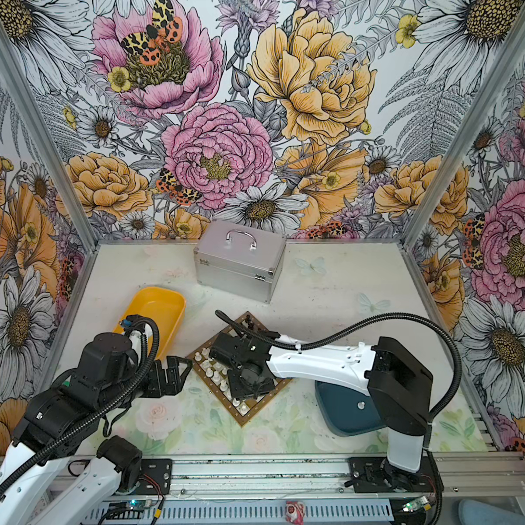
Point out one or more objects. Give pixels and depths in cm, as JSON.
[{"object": "silver aluminium case", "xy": [228, 257], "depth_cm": 99.3}, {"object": "aluminium base rail", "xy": [329, 477], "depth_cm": 76.7}]
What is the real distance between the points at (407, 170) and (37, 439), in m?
1.163
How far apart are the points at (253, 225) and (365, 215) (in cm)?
40.7
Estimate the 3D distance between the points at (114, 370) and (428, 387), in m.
0.471
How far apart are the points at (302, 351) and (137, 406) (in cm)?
51.9
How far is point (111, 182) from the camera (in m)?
1.100
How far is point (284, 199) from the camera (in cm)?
114.6
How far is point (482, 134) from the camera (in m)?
0.923
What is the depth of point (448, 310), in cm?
106.1
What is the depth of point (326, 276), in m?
1.156
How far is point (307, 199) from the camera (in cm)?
115.0
